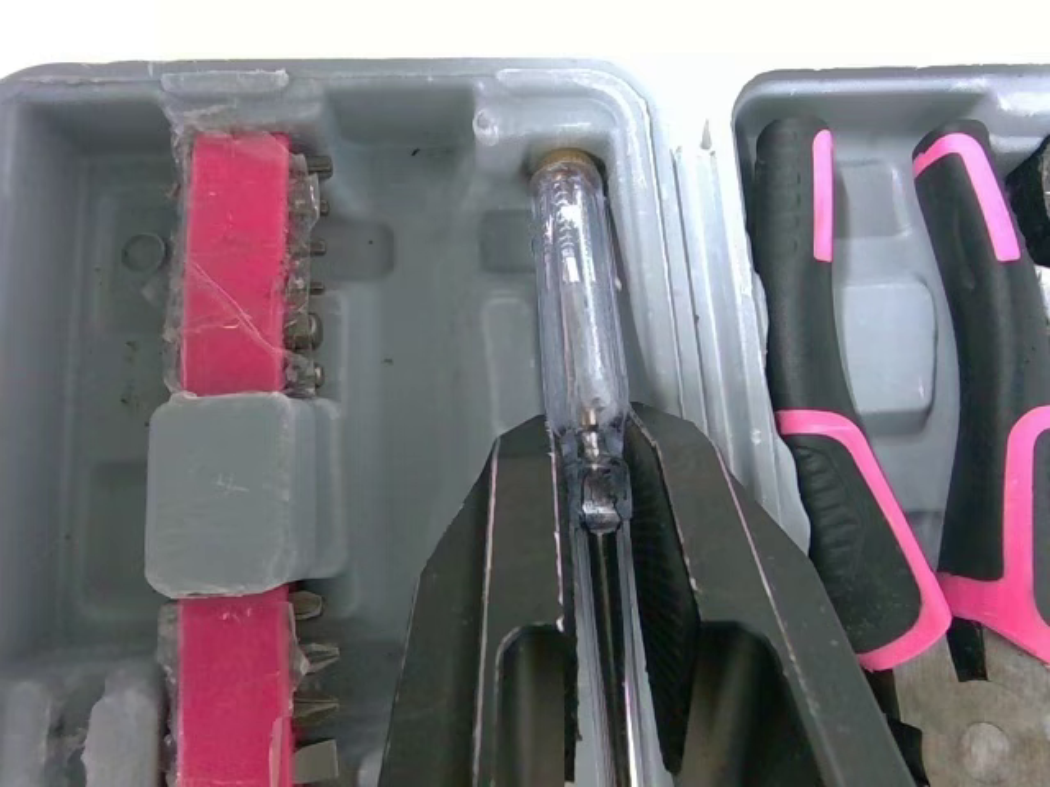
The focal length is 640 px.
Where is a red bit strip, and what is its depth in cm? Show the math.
Pixel: (238, 248)
Edge pixels: (231, 392), (242, 133)
Span in the image = sqrt((242 - 231)**2 + (392 - 133)**2) = 259 px
Actual span ~ 4.4 cm
Depth = focal length * actual span / span in the image = 640 * 4.4 / 259 = 10.9 cm
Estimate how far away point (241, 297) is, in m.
0.103
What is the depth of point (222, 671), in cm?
9.4
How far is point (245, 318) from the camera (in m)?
0.103
